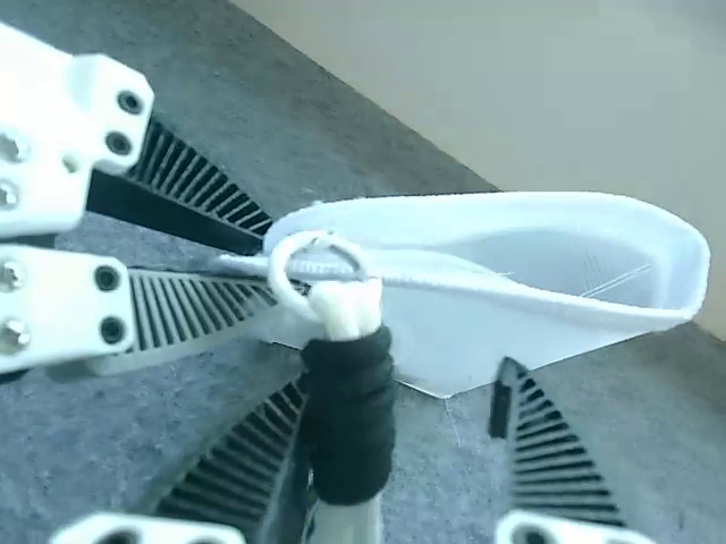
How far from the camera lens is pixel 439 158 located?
493mm

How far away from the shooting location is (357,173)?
0.429m

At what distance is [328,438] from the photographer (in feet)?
0.329

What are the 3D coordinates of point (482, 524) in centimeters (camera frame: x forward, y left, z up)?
(28.3, -5.9, -13.9)

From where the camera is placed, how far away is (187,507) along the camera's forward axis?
0.252ft

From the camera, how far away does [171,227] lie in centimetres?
13.6

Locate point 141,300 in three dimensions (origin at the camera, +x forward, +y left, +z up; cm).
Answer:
(10.8, 5.0, -0.6)

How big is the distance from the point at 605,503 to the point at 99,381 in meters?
0.240

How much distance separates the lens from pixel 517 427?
0.347 feet

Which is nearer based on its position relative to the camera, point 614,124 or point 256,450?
point 256,450

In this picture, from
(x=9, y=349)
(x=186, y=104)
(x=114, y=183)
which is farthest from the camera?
(x=186, y=104)

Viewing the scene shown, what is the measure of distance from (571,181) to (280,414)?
452mm

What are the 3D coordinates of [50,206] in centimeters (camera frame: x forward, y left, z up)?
(9.3, 5.9, 1.2)

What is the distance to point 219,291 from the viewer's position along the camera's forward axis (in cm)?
12.5

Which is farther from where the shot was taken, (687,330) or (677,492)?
(687,330)

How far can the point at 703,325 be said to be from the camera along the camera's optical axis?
1.651 feet

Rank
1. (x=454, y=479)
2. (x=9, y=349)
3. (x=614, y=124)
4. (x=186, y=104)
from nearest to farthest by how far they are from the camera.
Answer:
(x=9, y=349) → (x=454, y=479) → (x=186, y=104) → (x=614, y=124)

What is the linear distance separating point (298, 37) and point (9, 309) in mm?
500

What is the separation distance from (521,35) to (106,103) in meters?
0.408

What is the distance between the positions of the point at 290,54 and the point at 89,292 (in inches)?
17.95

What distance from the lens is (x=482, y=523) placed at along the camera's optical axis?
11.18 inches

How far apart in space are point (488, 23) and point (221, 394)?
14.59 inches

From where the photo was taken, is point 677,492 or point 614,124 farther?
point 614,124
